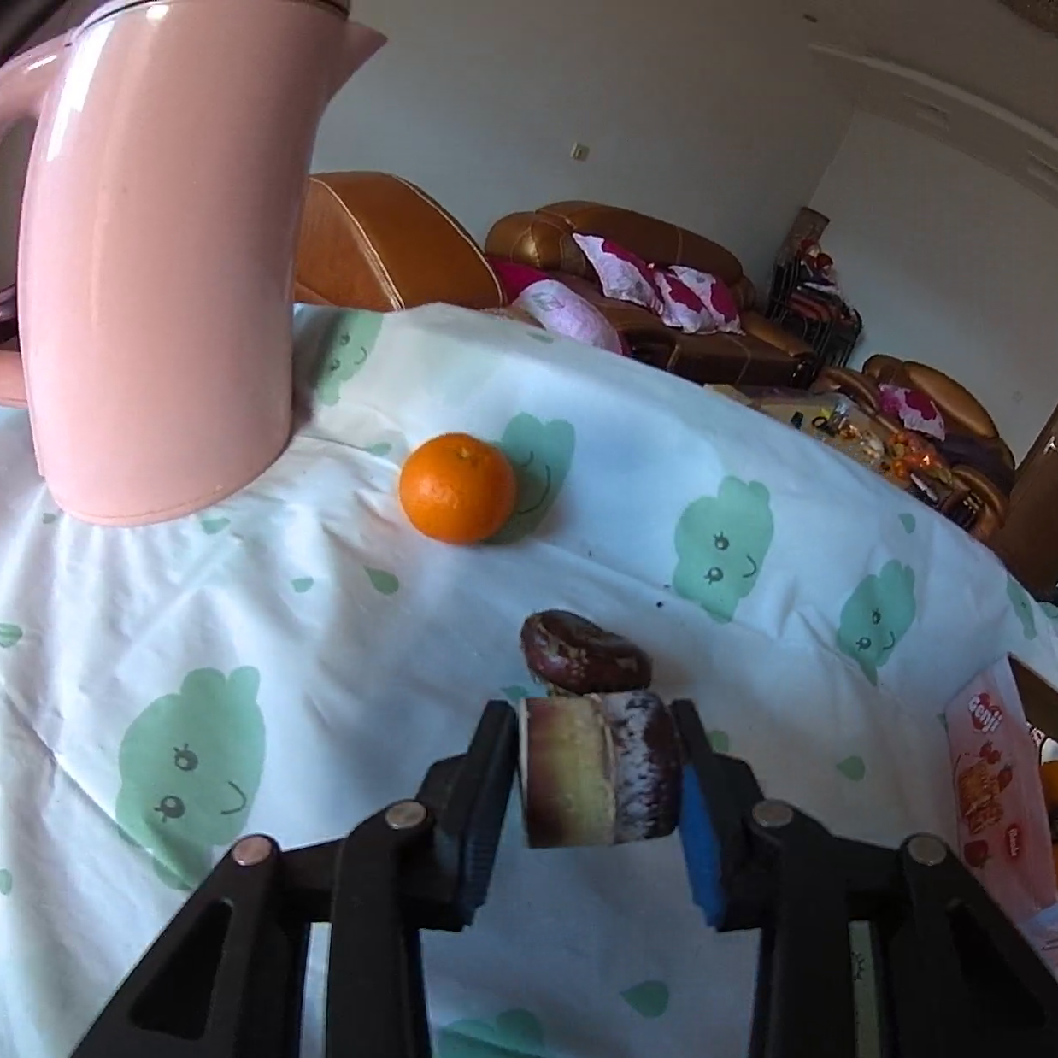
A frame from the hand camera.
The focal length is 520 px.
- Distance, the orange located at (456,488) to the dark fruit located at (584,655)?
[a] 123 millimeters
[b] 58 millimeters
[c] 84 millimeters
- [c] 84 millimeters
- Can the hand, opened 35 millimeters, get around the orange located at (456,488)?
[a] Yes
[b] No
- [b] No
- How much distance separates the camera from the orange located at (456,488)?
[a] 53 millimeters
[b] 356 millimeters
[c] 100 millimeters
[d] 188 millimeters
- [d] 188 millimeters
